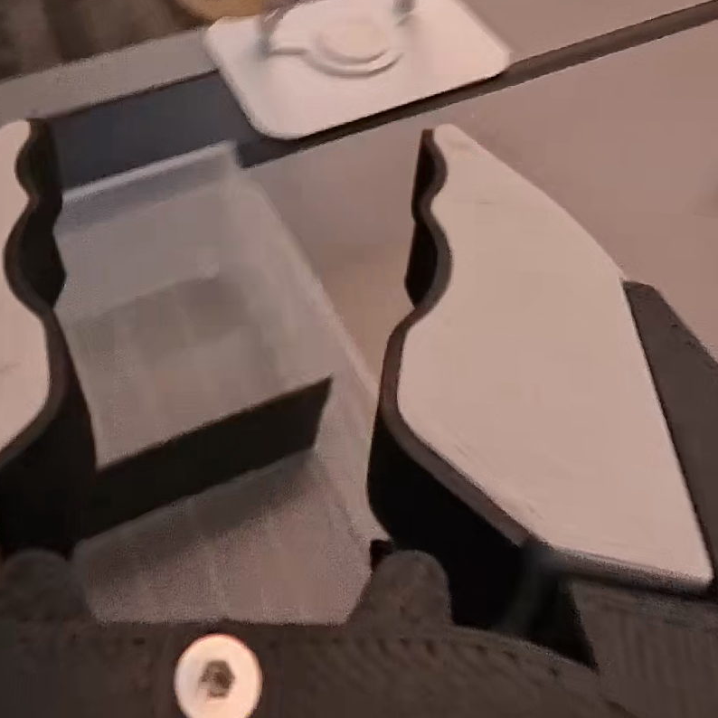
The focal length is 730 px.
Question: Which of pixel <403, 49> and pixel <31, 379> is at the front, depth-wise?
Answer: pixel <31, 379>

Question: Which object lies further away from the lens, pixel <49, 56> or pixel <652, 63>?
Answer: pixel <49, 56>

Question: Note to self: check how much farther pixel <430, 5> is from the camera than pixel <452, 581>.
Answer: 54.1 centimetres

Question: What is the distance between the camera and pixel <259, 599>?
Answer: 38.9 centimetres

